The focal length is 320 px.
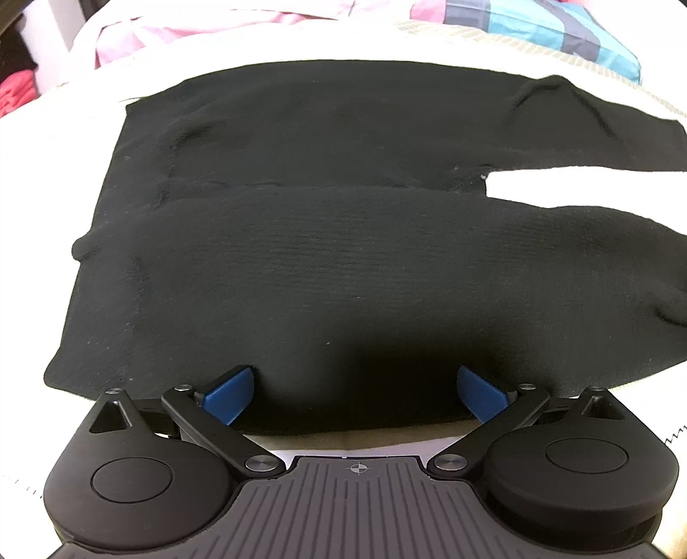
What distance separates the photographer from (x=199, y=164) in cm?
19.6

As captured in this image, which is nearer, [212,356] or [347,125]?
[212,356]

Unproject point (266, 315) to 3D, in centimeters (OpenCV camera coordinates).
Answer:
(-3.9, 1.1, 13.5)

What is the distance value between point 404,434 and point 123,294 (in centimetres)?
17.3

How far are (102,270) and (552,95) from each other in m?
0.440

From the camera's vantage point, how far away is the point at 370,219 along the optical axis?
0.145 meters

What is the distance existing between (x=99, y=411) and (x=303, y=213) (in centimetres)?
11.9

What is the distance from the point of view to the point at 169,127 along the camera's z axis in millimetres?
207

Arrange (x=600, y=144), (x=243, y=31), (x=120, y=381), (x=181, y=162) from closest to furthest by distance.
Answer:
(x=120, y=381) < (x=181, y=162) < (x=600, y=144) < (x=243, y=31)

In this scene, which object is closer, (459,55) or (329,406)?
(329,406)

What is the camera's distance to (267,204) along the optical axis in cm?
14.9

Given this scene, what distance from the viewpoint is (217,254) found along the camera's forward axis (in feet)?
0.466

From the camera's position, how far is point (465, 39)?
0.286 metres

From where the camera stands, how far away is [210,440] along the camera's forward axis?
2.68 inches

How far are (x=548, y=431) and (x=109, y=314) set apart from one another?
0.705 ft

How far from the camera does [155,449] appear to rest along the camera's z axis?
0.186 ft

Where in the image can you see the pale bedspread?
(43,172)

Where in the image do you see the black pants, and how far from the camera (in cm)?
(344,241), 14.0 cm

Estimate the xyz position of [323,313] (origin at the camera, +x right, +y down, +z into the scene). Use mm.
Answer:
(-14, 9, 133)
